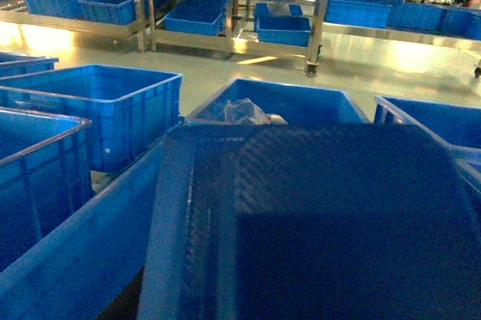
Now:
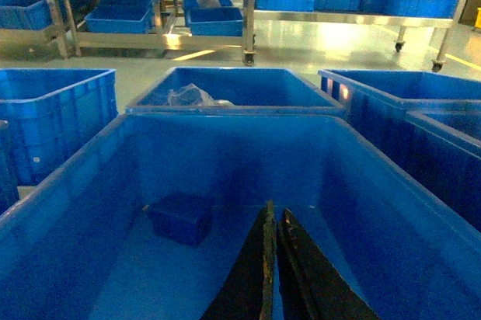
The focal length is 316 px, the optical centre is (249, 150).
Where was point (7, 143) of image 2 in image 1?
[89, 138]
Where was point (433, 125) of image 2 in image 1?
[475, 178]
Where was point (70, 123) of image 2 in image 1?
[138, 121]
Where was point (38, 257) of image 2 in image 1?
[102, 242]
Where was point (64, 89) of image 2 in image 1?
[138, 92]
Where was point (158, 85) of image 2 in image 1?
[217, 96]
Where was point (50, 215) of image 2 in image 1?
[114, 210]
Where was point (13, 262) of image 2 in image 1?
[85, 245]
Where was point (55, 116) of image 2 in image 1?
[127, 115]
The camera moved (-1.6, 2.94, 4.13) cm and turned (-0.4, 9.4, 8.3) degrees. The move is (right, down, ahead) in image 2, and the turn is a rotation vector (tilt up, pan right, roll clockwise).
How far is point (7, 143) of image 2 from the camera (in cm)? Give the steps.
Match in image 1: (89, 138)
Lens distortion: small
Without the rotation = (89, 138) rotated by (0.4, -9.4, -8.3) degrees = (17, 164)
Parallax in y = 164 − 143 = 21 px
Pixels from centre = 164 − 150 = 14 px
Depth = (focal length × move down − pixels from centre × move ahead) ÷ parallax = (316 × 2.94 − 14 × 4.13) ÷ 21 = (929.04 − 57.82) ÷ 21 = 871.22 ÷ 21 = 41.5 cm
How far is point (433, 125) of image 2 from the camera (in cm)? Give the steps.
Match in image 1: (475, 178)
Lens distortion: small
Without the rotation = (475, 178) rotated by (0.4, -9.4, -8.3) degrees = (406, 147)
Parallax in x = 406 − 433 = -27 px
Pixels from centre = 406 − 249 = 157 px
Depth = (focal length × move right − pixels from centre × move ahead) ÷ parallax = (316 × (-1.6) − 157 × 4.13) ÷ (-27) = (-505.6 − 648.41) ÷ (-27) = -1154.01 ÷ (-27) = 42.7 cm
